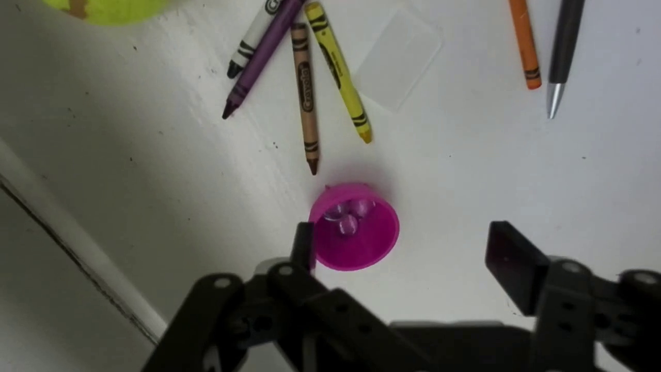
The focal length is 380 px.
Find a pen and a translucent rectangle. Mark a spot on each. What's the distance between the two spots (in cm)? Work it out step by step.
Pen: at (564, 47), depth ≈ 22.8 cm
Translucent rectangle: at (399, 59), depth ≈ 22.4 cm
Gap in the image plane ≈ 10.0 cm
Depth gap = 22.8 - 22.4 = 0.4 cm
Straight-line distance = √(gap in the image plane² + depth gap²) = √(10.0² + 0.4²) = 10.0 cm
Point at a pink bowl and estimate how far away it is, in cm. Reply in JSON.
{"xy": [361, 248], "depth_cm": 25.8}
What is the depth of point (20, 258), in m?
0.245
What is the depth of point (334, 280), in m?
0.299
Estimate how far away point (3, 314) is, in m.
0.255
